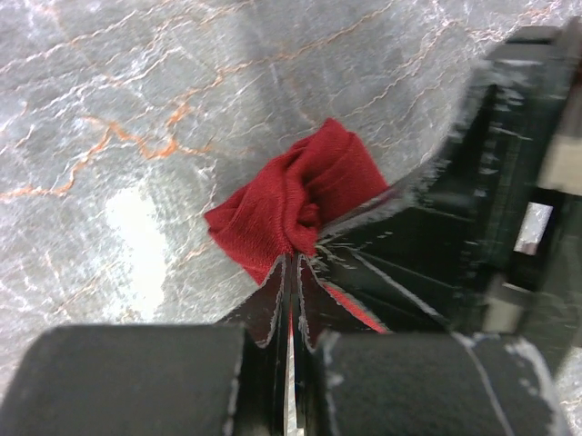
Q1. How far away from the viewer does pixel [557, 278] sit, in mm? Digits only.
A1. 76

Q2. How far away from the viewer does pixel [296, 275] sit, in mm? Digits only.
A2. 122

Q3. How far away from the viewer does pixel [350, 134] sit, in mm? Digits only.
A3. 172

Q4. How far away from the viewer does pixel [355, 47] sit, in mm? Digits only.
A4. 175

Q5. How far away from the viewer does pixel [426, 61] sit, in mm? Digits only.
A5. 184

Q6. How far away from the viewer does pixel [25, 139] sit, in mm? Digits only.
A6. 151

